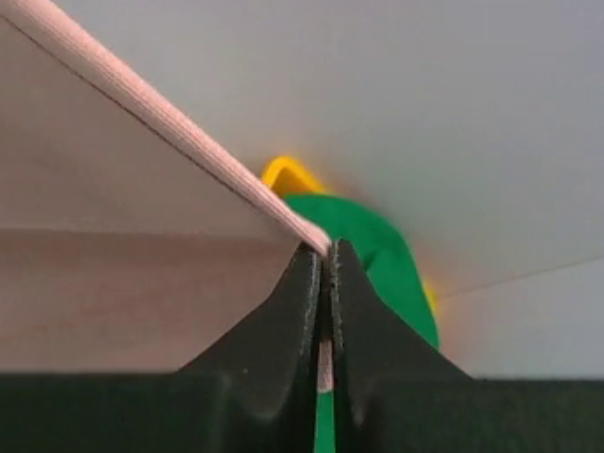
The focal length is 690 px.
Which one is deeper in the image, the spot at (x=43, y=100) or the spot at (x=578, y=195)? Answer in JSON.

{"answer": "spot at (x=578, y=195)"}

Which one is deeper in the image, the spot at (x=553, y=258) or the spot at (x=436, y=357)? Answer in JSON.

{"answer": "spot at (x=553, y=258)"}

Which one is deeper in the image, the spot at (x=513, y=239) or the spot at (x=481, y=6)? Answer in JSON.

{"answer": "spot at (x=513, y=239)"}

How far does the spot at (x=278, y=2) lie from the point of view of this shot? Give it in meters. Answer in JSON.

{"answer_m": 0.533}

